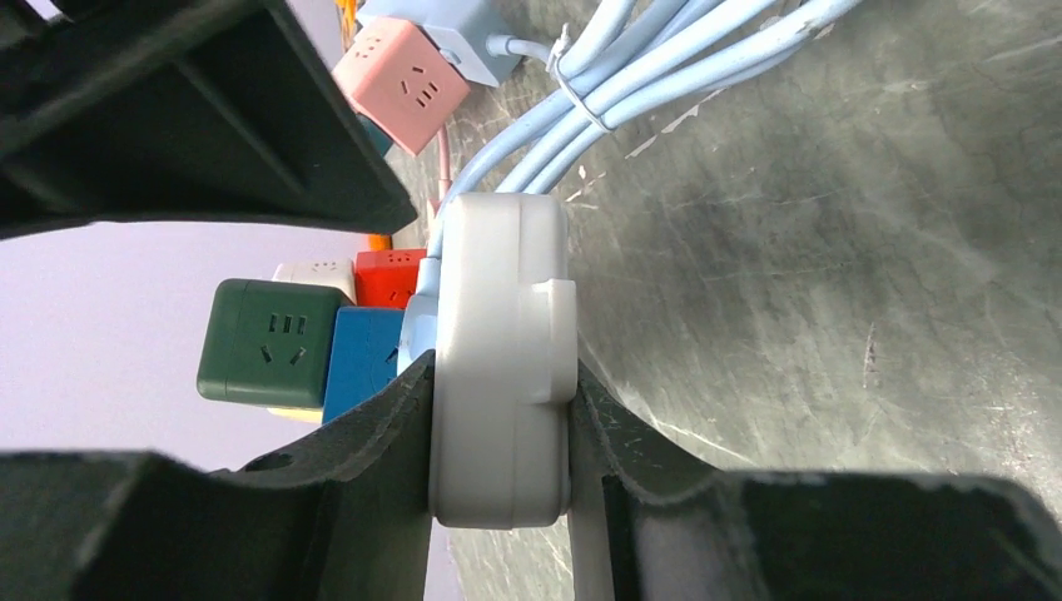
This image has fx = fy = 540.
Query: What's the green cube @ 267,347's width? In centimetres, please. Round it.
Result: I'd say 6 centimetres.
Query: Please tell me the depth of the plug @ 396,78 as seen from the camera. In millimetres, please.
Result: Close to 331 millimetres.
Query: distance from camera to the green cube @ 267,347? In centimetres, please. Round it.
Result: About 25 centimetres.
